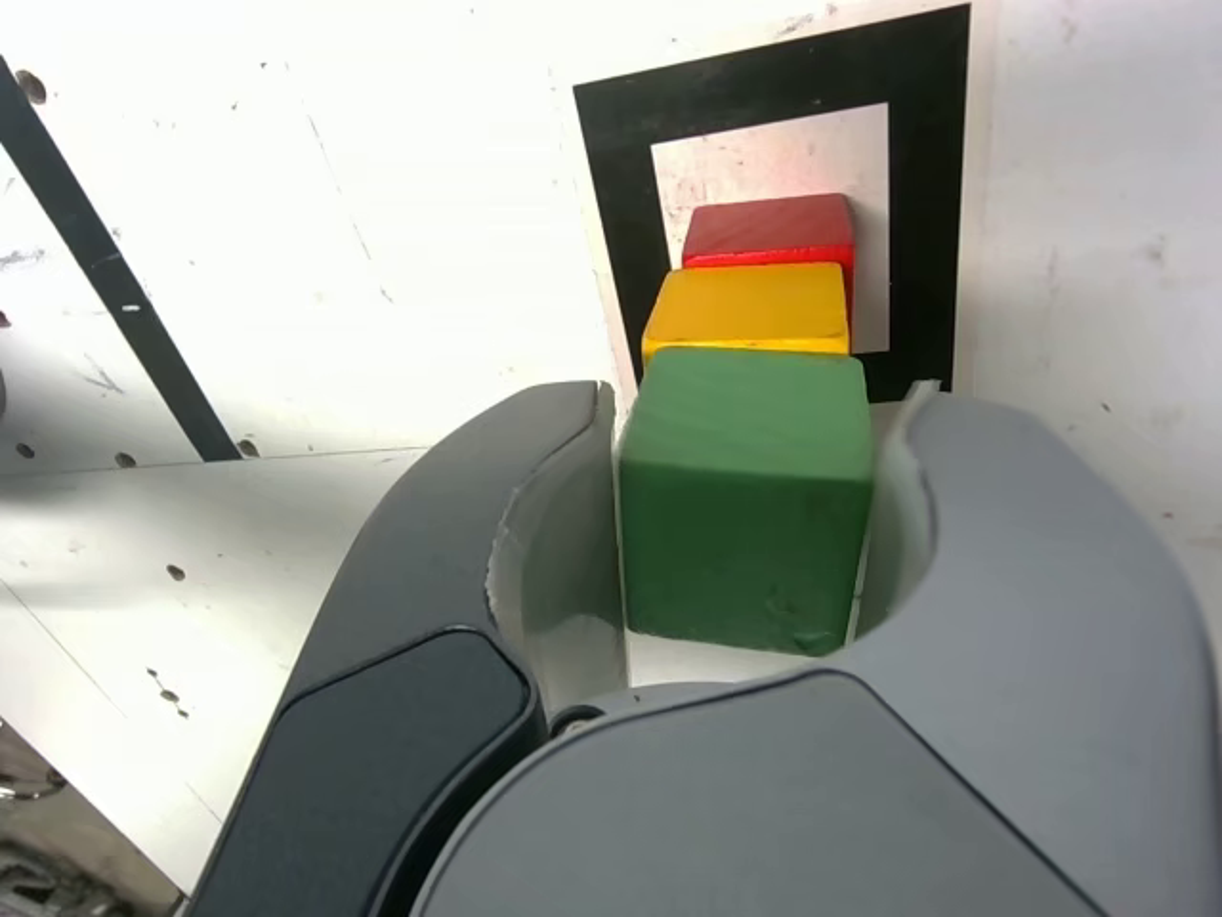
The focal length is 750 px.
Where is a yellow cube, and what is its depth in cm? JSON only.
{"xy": [760, 306], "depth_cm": 15.9}
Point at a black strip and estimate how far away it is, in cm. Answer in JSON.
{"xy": [69, 224], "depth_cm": 25.4}
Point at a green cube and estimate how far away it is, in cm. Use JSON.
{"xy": [749, 447], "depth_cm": 11.4}
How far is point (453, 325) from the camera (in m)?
0.25
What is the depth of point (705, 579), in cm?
11.9
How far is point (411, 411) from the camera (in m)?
0.27
